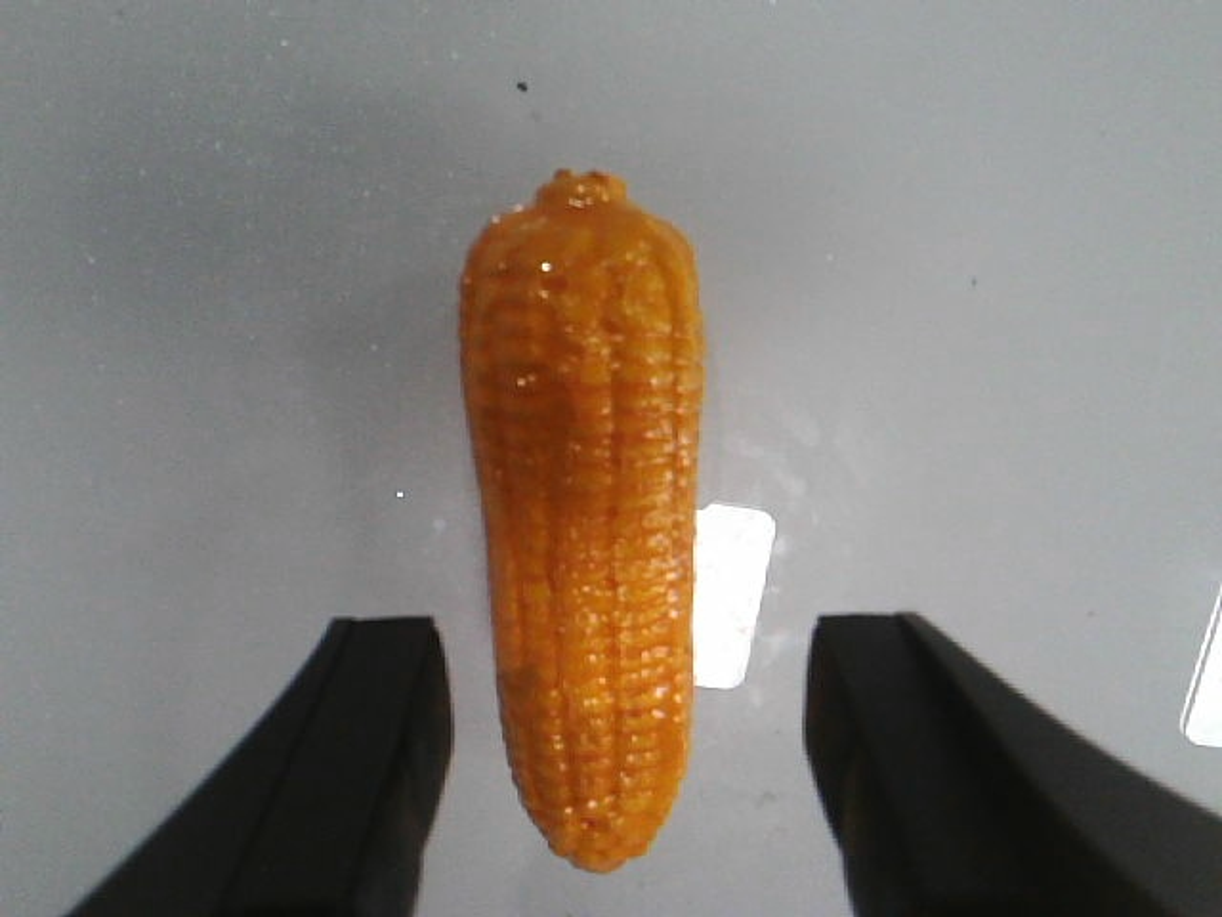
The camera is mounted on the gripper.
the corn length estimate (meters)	0.132
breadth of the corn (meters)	0.036
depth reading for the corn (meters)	0.150
